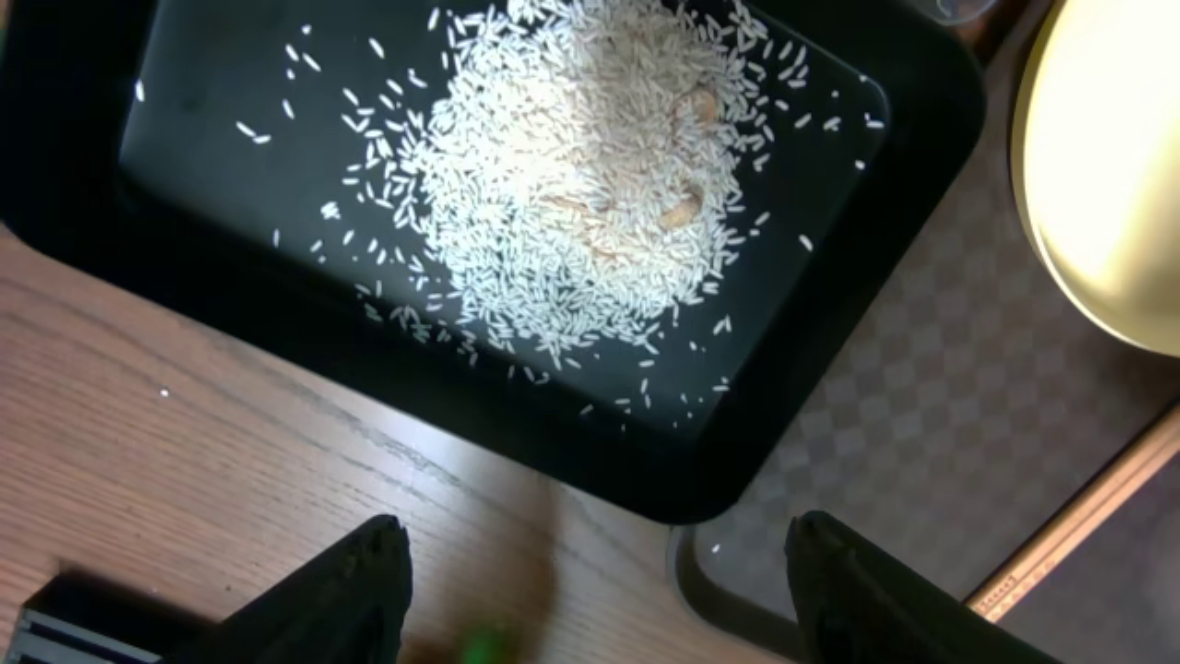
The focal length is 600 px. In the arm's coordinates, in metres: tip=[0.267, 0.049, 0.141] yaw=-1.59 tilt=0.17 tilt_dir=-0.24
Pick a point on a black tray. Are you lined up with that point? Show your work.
Black tray: pixel (96, 166)
Spot straight below the gripper: (578, 310)
Offset right in the image ≈ -0.175 m
Offset up in the image ≈ 0.055 m
Image right, in the arm's axes = (cos(yaw), sin(yaw)) = (cos(-1.59), sin(-1.59)) = (-0.019, -1.000)
Image up, in the arm's axes = (-sin(yaw), cos(yaw)) = (1.000, -0.019)
Move = offset right × image right + offset up × image up = -0.175 × (-0.019, -1.000) + 0.055 × (1.000, -0.019) = (0.058, 0.174) m
Target = tip + move = (0.267, 0.049) + (0.058, 0.174) = (0.325, 0.223) m
Distance to move = √(0.058² + 0.174²) = 0.183 m
Lined up (within 0.02 m)? 0.183 ≥ 0.02, so no
